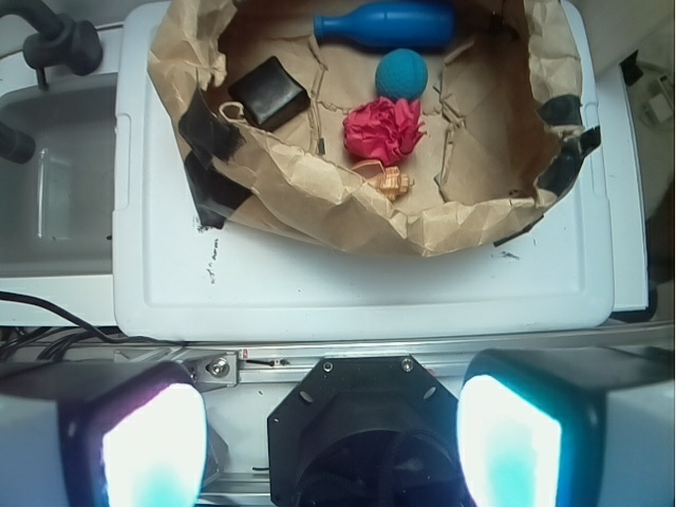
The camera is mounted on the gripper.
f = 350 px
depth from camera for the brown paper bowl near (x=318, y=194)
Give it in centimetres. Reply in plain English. 18.2 cm.
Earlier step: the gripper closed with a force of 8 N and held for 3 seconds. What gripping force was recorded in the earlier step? 8 N
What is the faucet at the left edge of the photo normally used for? It is used to dispense water into the sink.
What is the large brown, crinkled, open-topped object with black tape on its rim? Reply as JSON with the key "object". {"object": "paper bag"}
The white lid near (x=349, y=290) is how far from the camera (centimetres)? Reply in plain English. The camera is 27.5 cm from the white lid near (x=349, y=290).
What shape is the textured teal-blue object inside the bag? Round, like a ball
